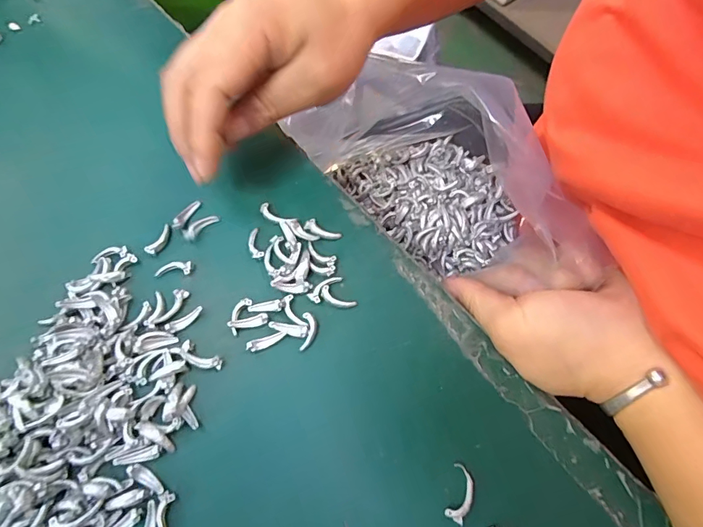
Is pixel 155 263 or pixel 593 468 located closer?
pixel 593 468

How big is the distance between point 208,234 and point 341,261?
78 mm

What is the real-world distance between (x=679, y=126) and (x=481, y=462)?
6.48 inches

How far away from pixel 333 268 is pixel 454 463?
0.112 metres

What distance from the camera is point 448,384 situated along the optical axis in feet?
0.694

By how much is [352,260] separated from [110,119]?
201 millimetres

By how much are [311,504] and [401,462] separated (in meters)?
0.044

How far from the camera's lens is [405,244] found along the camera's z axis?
11.94 inches

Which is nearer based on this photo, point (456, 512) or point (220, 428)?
point (456, 512)

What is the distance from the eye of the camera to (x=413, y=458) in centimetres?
19.8

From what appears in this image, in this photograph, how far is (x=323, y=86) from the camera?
219mm

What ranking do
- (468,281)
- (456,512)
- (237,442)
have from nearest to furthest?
1. (456,512)
2. (237,442)
3. (468,281)

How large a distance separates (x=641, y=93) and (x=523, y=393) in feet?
0.470

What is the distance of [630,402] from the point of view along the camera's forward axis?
0.577 feet

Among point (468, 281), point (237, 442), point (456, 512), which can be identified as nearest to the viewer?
point (456, 512)

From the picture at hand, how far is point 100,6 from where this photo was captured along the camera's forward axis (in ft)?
1.100

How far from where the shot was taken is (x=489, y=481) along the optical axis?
0.194m

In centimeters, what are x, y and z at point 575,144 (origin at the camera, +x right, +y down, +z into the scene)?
(10.4, -5.5, 20.0)

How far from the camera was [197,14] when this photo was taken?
57.4cm

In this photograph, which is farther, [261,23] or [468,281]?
[468,281]

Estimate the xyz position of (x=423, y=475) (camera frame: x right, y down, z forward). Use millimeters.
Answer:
(33, 96, 195)

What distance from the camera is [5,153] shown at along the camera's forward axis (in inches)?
11.33

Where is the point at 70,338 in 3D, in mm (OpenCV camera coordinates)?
(-139, 37, 216)
